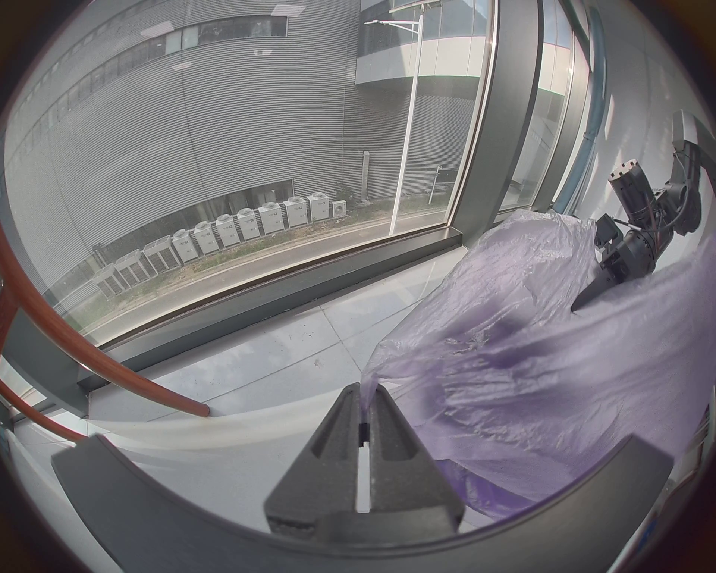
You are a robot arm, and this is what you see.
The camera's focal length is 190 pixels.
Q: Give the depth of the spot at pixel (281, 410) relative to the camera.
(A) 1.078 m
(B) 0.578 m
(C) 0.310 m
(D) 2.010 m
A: C
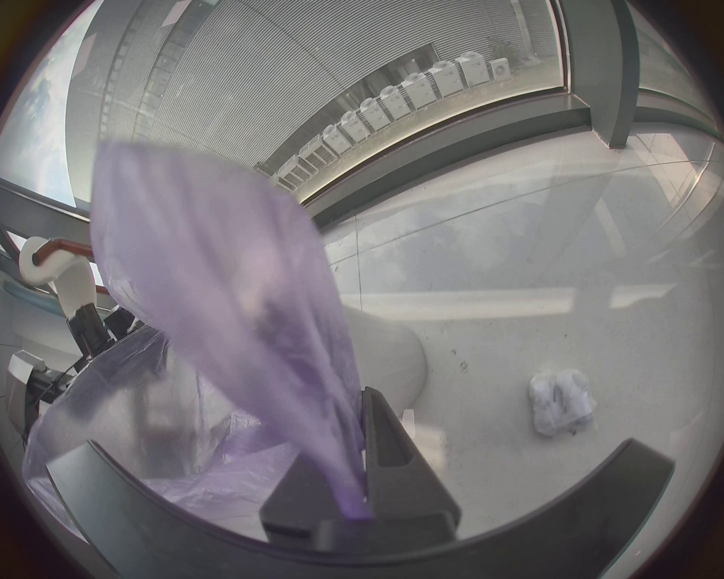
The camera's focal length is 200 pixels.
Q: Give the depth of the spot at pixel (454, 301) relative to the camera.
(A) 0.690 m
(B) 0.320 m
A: B
